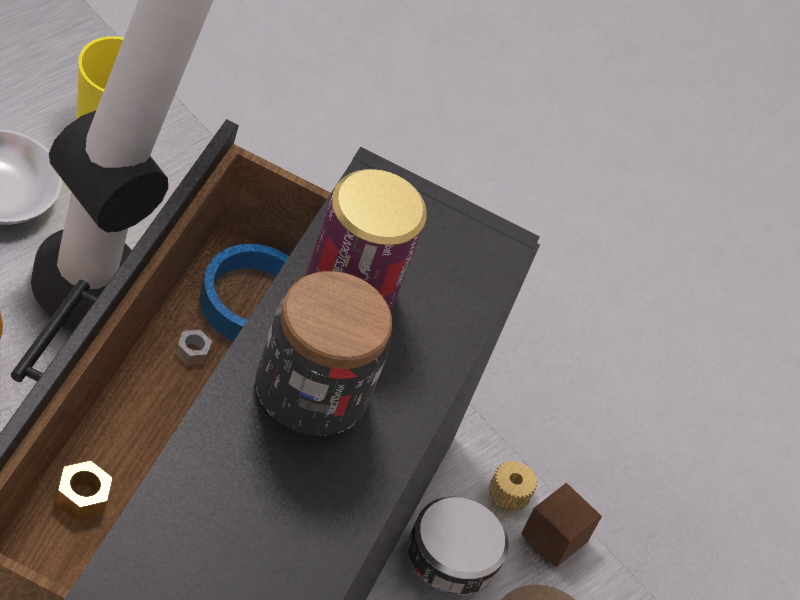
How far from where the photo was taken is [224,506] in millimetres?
1807

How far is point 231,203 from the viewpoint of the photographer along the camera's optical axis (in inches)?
83.47

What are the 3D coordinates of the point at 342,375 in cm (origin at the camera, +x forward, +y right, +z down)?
(180.2, -4.2, 5.5)

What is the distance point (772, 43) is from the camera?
3.69 m

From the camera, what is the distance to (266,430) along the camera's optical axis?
6.093 ft

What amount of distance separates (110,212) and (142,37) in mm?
181

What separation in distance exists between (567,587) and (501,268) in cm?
34.2

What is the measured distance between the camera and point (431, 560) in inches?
84.11

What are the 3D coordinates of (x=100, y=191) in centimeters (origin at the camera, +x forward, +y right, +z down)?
(209.9, -25.5, -9.2)

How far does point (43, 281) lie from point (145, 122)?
231 mm

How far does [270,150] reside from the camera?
3318mm

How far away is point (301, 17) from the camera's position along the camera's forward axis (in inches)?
137.23

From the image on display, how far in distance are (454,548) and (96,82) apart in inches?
22.98

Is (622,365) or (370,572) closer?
(370,572)

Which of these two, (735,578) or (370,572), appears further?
(735,578)

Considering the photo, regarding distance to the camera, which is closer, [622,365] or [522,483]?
[522,483]

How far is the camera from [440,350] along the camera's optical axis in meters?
1.94

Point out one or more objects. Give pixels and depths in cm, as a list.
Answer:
- can (371, 230): 185.6 cm
- jar (324, 353): 178.7 cm
